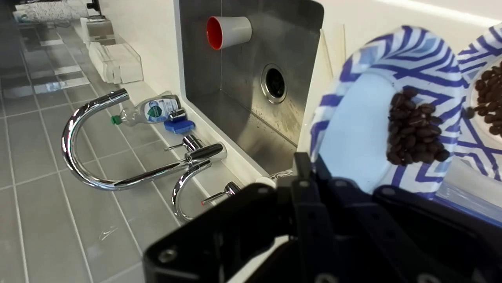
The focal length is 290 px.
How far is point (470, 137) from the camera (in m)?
0.305
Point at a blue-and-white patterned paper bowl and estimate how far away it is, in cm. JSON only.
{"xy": [406, 58], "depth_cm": 16.6}
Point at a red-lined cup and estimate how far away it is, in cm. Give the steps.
Pixel: (229, 30)
Edges: (206, 33), (251, 33)
Size in the image = 251 - 206 = 45 px
Real size ~ 13.2 cm
Depth = focal length * real size / size in the image = 290 * 13.2 / 45 = 85.1 cm
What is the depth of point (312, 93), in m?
0.494
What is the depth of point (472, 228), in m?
0.098
